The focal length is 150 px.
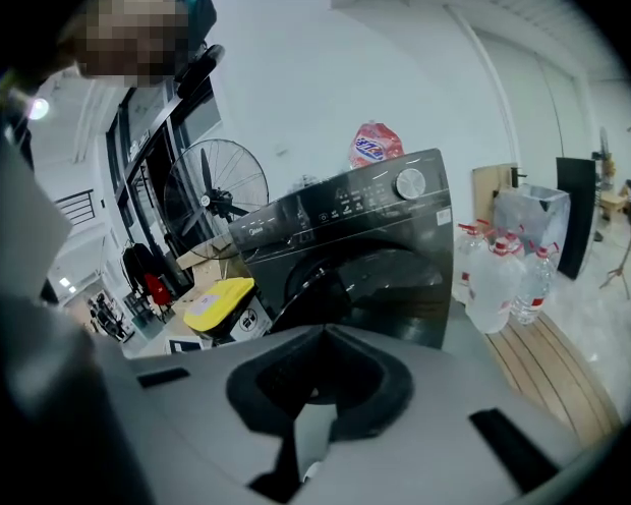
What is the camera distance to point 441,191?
270 millimetres

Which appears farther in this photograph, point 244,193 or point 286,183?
point 286,183

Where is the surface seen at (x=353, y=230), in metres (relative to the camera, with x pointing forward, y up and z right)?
(0.340, 0.050, 0.087)

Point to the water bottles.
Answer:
(497, 279)

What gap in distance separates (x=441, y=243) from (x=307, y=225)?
336mm

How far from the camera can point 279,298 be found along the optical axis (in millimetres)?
492

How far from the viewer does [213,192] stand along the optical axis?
0.878 meters

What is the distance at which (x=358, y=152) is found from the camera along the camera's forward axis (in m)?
0.505

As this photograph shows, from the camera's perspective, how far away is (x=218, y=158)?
818mm

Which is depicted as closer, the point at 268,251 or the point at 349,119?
the point at 268,251

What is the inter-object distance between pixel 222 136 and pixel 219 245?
115.7 cm

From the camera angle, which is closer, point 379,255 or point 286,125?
point 379,255

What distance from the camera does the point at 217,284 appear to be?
2.974 feet

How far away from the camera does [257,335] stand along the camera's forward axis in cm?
78.3

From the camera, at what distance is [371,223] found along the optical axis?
0.325m

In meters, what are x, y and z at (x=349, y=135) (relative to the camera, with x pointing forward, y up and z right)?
(0.872, 0.787, 0.223)

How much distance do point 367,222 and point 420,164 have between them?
0.174 meters

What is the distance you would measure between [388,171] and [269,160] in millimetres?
1030
